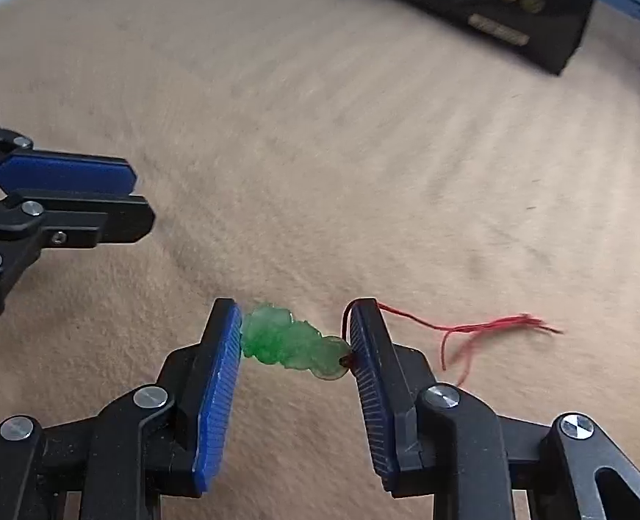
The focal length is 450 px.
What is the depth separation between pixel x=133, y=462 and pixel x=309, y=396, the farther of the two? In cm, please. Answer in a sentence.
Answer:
Subtracting the depth of pixel x=133, y=462 from that of pixel x=309, y=396 gives 9.9 cm.
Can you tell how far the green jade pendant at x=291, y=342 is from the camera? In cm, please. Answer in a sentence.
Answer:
The green jade pendant at x=291, y=342 sits 12.3 cm from the camera.
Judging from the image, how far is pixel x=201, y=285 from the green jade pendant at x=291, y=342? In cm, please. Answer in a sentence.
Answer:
The segment joining pixel x=201, y=285 and the green jade pendant at x=291, y=342 has a length of 7.6 cm.
